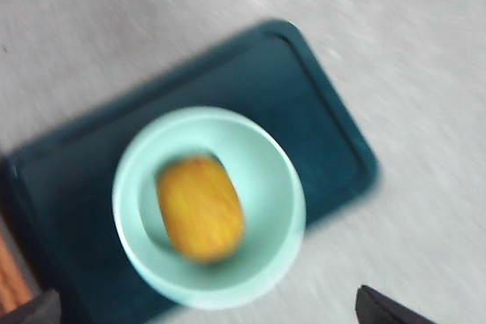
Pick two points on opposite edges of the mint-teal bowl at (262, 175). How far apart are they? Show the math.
Real size ≈ 12.4 cm
Edge pixels: (124, 249), (293, 165)
Apparent size = √((293 − 124)² + (249 − 165)²) = 189 px
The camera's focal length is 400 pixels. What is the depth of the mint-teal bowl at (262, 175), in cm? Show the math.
Depth = focal length × real size ÷ apparent size = 400 × 12.4 ÷ 189 = 26.2 cm
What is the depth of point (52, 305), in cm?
11.8
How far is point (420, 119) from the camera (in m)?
0.339
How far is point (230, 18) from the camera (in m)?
0.340
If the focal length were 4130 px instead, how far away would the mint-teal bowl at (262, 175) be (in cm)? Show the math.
Depth = focal length × real size ÷ apparent size = 4130 × 12.4 ÷ 189 = 271.0 cm
